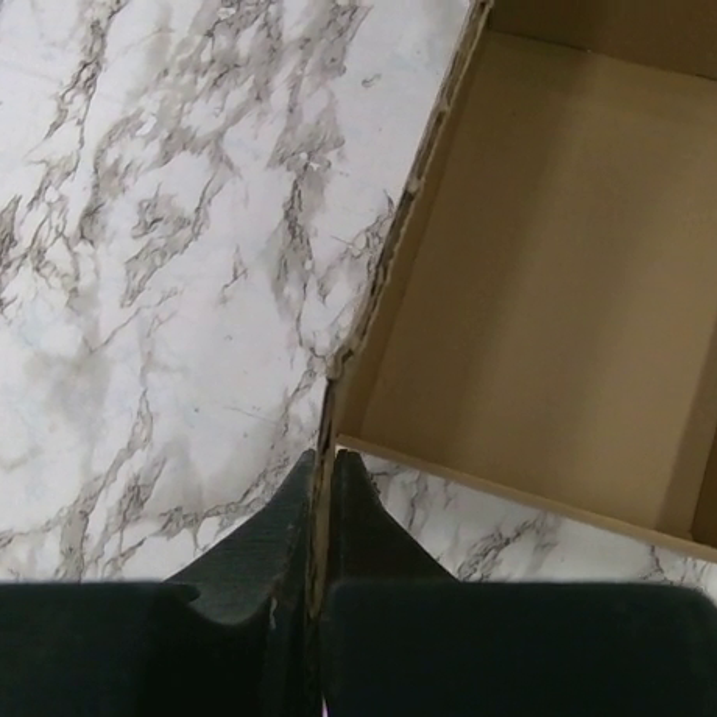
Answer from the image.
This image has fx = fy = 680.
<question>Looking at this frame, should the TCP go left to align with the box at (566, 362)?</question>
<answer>no</answer>
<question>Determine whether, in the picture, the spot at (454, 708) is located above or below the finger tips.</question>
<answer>below</answer>
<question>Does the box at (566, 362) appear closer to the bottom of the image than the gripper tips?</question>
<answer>no</answer>
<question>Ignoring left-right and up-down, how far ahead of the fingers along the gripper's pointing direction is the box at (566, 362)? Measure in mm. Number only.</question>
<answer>155</answer>
